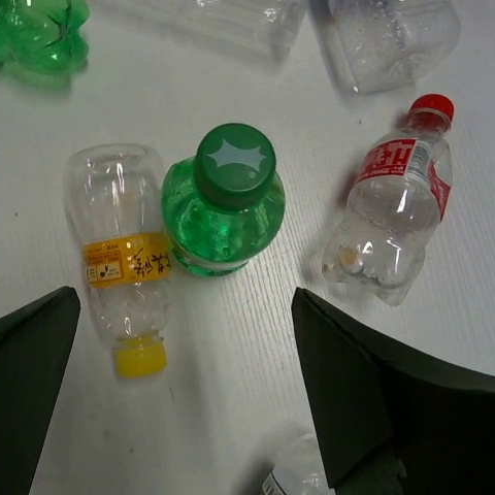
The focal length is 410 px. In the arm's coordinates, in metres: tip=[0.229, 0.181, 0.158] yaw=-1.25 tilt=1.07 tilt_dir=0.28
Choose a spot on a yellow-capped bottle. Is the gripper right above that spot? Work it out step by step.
Yellow-capped bottle: pixel (112, 180)
Going straight down, the gripper lands at: (180, 312)
Offset right in the image ~ -0.046 m
Offset up in the image ~ 0.083 m
Image right, in the arm's axes = (cos(yaw), sin(yaw)) = (cos(-1.25), sin(-1.25)) = (0.315, -0.949)
Image up, in the arm's axes = (-sin(yaw), cos(yaw)) = (0.949, 0.315)
Move = offset right * image right + offset up * image up = -0.046 * (0.315, -0.949) + 0.083 * (0.949, 0.315) = (0.064, 0.070) m
Target = tip + move = (0.229, 0.181) + (0.064, 0.070) = (0.293, 0.251) m
Length of the move = sqrt(0.064**2 + 0.070**2) = 0.095 m
Lined up (within 0.02 m)? 0.095 >= 0.02, so no
